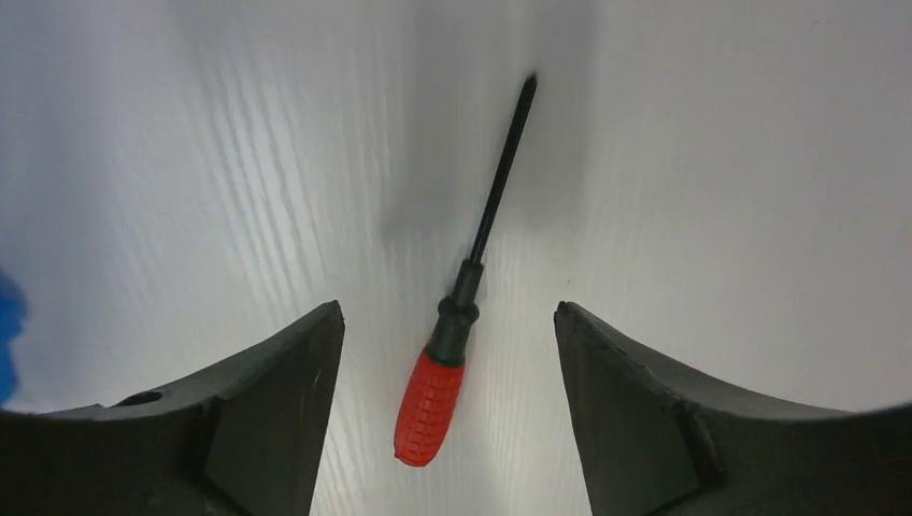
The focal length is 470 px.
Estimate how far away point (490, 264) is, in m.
0.189
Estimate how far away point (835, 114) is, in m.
0.168
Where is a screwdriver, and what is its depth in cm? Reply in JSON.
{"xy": [435, 382], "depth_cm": 19.7}
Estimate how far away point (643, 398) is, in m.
0.083
